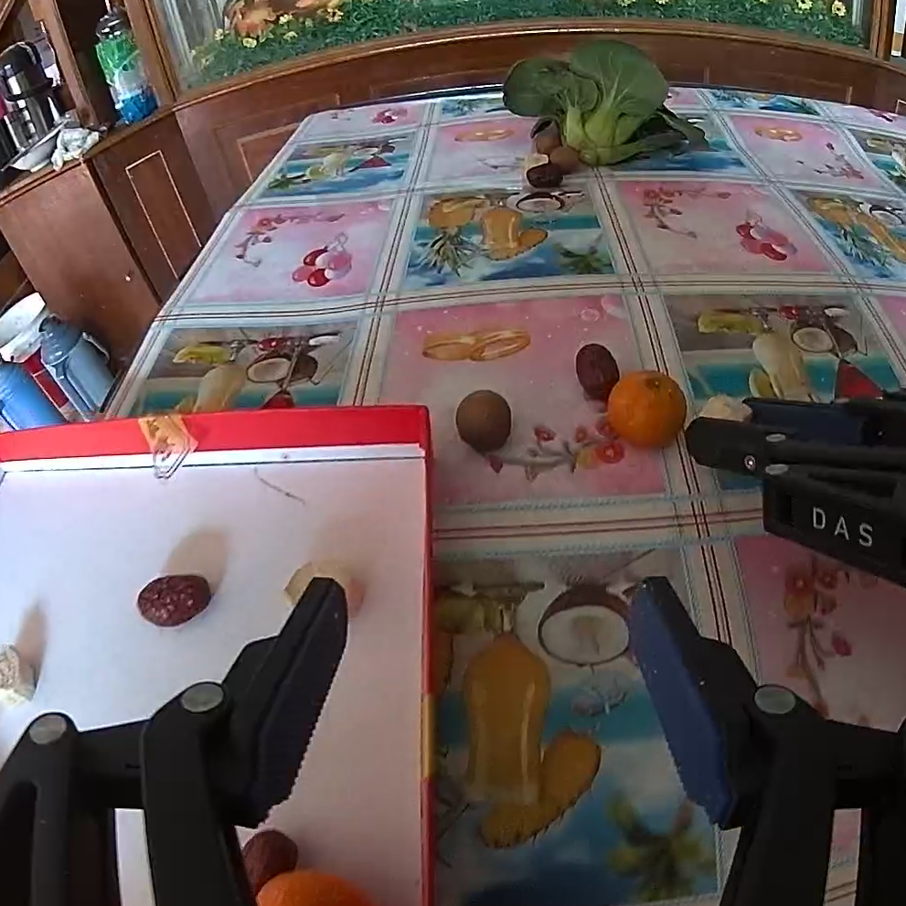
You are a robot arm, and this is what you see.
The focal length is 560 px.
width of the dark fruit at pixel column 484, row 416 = 2.2 cm
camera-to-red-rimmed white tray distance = 20.5 cm
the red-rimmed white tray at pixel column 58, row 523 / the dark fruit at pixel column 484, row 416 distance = 20.5 cm
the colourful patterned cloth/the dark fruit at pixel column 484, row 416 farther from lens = The colourful patterned cloth
